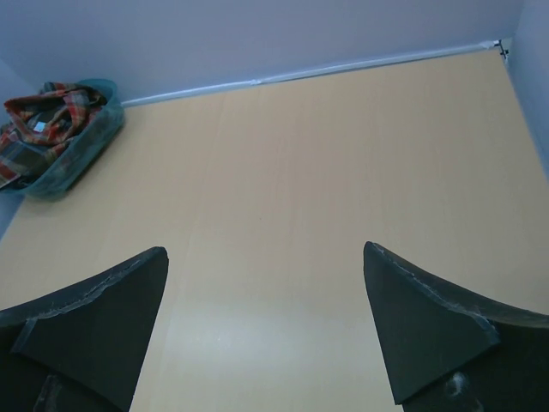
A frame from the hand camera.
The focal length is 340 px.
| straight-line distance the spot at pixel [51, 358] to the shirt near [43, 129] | 32.6 inches |
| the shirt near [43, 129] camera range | 28.8 inches |
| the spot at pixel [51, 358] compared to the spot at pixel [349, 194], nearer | the spot at pixel [51, 358] |
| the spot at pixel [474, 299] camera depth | 3.4 inches |
